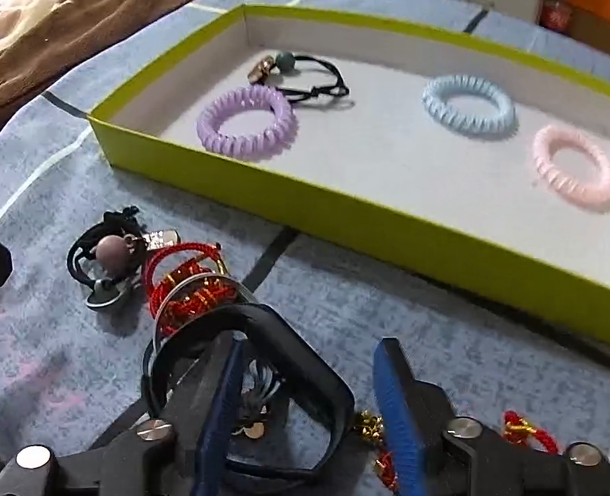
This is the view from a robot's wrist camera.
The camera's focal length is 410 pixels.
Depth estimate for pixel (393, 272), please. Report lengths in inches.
That's 6.0 in.

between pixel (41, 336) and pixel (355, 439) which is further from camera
I'd go with pixel (41, 336).

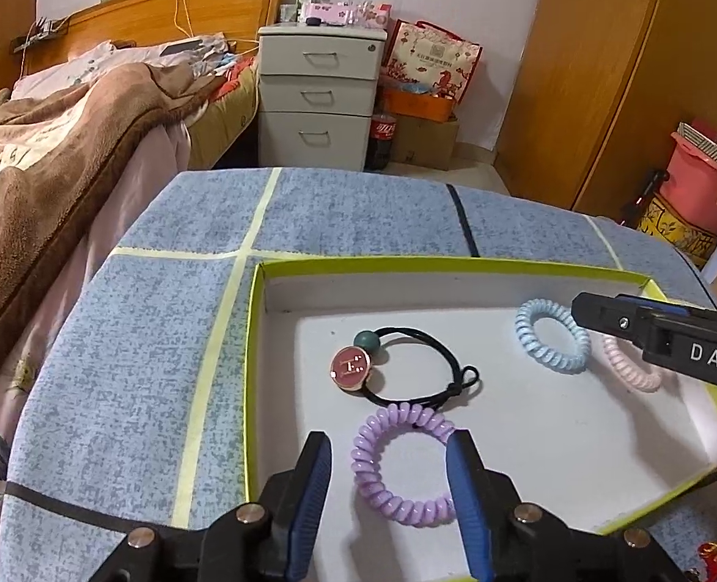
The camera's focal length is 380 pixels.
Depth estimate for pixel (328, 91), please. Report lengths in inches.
That's 43.7 in.

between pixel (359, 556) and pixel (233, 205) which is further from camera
I'd go with pixel (233, 205).

